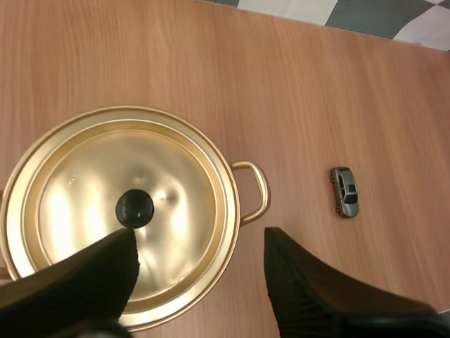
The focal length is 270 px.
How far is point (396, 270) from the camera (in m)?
0.36
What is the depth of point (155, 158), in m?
0.23
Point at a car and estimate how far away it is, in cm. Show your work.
Position in the image: (341, 175)
Edge pixels: (340, 167), (349, 217)
Span in pixels = sqrt((349 - 340)^2 + (217 - 167)^2) = 51 px
Real span: about 6.4 cm
Depth = focal length * real span / span in pixels = 270 * 6.4 / 51 = 33.9 cm
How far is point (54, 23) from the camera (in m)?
0.29
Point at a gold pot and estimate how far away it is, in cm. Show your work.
Position in the image: (66, 200)
Edge pixels: (25, 154), (221, 275)
Span in pixels = sqrt((221 - 25)^2 + (275 - 154)^2) = 230 px
Real span: about 16.7 cm
Depth = focal length * real span / span in pixels = 270 * 16.7 / 230 = 19.6 cm
